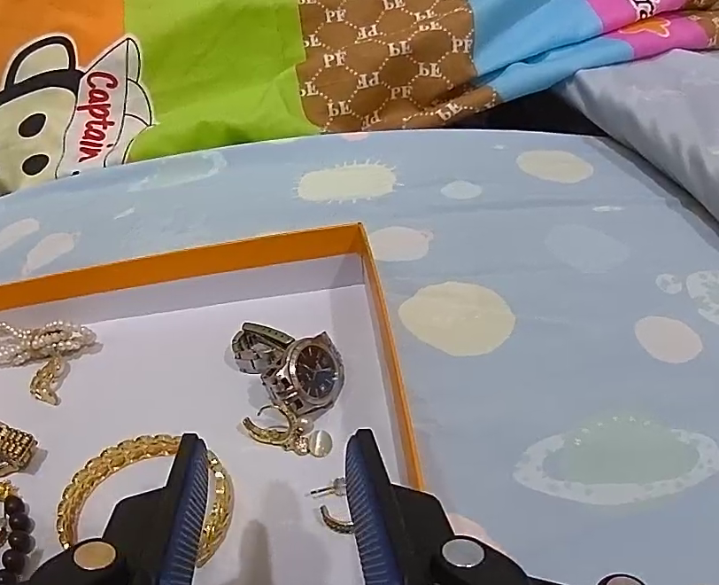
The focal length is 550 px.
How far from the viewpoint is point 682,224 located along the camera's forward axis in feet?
0.883

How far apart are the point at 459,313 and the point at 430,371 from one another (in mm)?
35

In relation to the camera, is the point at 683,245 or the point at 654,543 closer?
the point at 654,543

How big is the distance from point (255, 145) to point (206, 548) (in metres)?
0.305

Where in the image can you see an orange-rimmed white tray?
(384, 341)

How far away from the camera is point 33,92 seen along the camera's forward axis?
38.7 cm

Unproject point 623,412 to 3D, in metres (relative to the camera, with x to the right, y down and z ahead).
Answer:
(0.094, 0.040, 0.174)

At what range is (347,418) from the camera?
0.609 feet

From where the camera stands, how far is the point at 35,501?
0.160 metres

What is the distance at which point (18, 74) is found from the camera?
1.240 feet

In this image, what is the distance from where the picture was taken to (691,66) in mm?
377

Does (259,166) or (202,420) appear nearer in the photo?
(202,420)

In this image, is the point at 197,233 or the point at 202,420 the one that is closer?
the point at 202,420

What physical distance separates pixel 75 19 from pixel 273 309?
349 millimetres

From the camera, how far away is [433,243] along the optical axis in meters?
0.271

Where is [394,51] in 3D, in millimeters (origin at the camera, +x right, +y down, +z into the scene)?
(31, -181, 388)

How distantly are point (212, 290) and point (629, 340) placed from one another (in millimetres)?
181

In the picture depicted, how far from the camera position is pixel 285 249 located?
23.5 cm
